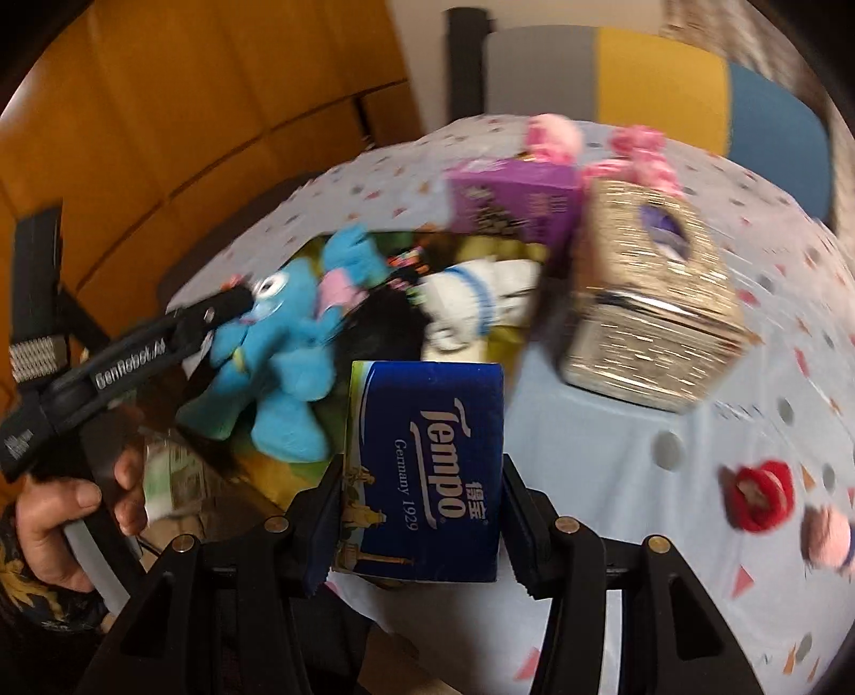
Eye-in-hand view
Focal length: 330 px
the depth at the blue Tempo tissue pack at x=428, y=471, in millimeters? 95 mm
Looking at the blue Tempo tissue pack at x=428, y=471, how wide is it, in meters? 0.049 m
